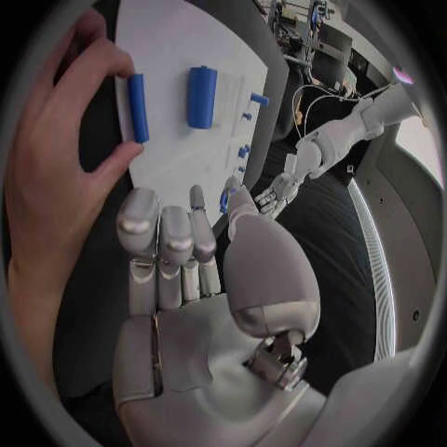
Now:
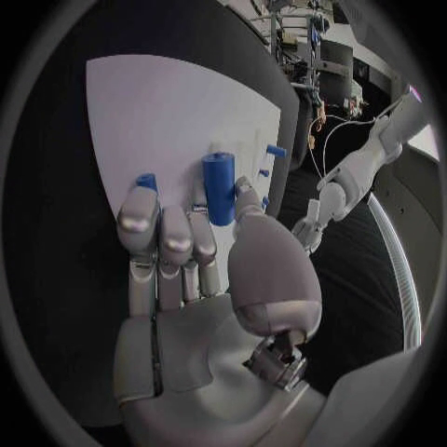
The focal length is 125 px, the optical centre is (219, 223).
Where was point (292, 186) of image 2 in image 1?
[276, 156]
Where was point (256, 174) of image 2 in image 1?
[239, 117]
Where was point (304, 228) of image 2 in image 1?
[282, 182]
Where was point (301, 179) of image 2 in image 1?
[285, 150]
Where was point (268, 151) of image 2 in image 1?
[253, 99]
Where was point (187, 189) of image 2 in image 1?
[177, 103]
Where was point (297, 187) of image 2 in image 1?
[280, 157]
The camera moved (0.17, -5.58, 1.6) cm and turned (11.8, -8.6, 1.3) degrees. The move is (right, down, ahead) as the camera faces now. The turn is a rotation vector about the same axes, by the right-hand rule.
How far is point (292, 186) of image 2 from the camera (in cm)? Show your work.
Match in image 1: (276, 156)
Lens distortion: too large to triangulate
Depth by eye ≈ 181.3 cm
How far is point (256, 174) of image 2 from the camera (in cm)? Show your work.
Match in image 1: (239, 117)
Lens distortion: too large to triangulate
Depth by eye ≈ 23.8 cm
